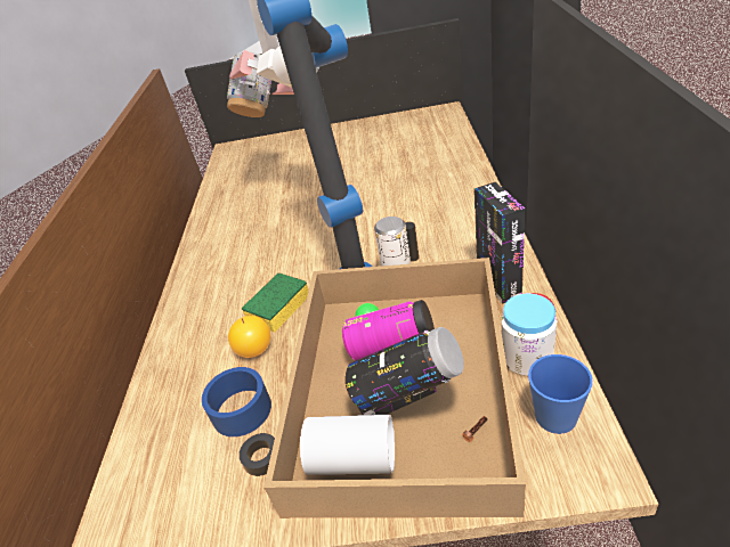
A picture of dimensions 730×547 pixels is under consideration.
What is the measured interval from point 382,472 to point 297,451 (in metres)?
0.142

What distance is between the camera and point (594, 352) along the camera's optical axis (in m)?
1.404

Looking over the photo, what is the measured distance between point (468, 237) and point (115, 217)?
718 mm

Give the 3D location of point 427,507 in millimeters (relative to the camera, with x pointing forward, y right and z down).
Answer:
(648, 74, 278)

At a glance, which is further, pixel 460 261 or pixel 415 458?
pixel 460 261

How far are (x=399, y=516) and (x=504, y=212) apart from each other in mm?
446

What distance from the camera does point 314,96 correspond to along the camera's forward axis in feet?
2.627

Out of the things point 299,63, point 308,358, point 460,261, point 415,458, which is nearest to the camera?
point 415,458

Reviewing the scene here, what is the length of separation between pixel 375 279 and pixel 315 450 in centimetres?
34.9

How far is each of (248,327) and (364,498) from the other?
35.3 cm

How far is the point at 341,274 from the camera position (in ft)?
3.083

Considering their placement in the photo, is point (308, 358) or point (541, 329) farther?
point (308, 358)

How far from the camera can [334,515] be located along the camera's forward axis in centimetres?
67.8

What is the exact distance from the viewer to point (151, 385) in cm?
90.6

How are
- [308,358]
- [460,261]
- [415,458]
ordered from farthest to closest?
[460,261] → [308,358] → [415,458]

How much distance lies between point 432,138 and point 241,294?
684mm

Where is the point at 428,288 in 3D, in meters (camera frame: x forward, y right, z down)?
(0.947, 0.110, 0.027)

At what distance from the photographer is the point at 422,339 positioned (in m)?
0.674

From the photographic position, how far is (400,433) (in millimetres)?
757

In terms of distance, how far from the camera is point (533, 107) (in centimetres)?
159.8

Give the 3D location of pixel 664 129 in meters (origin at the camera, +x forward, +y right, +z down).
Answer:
(0.896, 0.490, -0.236)

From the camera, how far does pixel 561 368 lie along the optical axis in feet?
2.376
